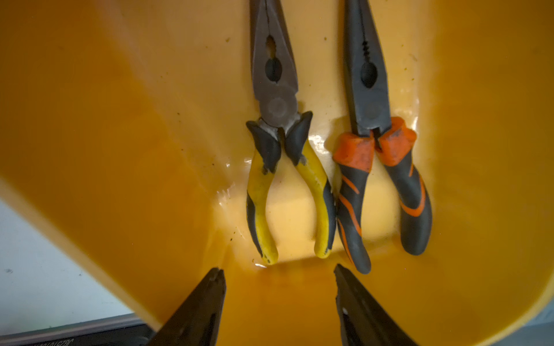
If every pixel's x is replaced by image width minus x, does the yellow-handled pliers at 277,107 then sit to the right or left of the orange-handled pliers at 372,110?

Right.

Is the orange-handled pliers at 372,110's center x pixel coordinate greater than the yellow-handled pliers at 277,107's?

Yes.

